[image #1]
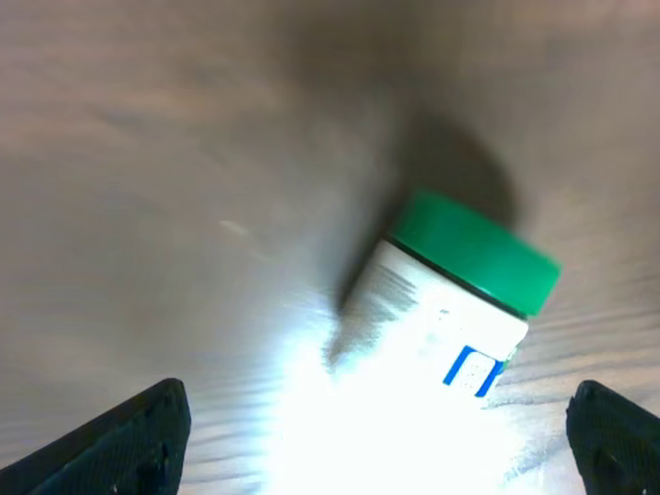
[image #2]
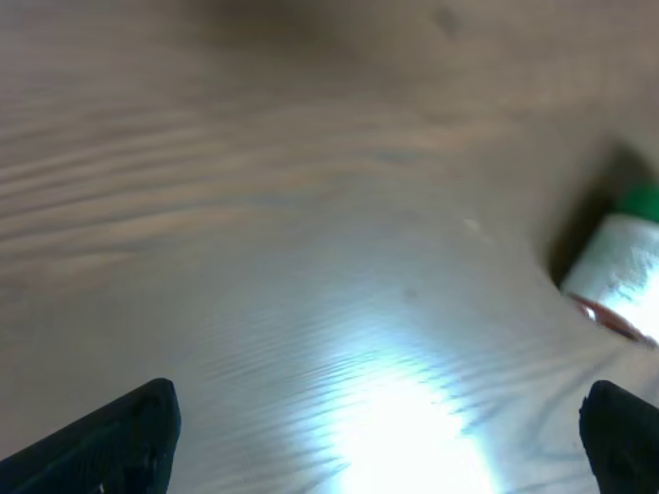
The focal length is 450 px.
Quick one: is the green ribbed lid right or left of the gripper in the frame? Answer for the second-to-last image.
right

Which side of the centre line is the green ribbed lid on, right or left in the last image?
right

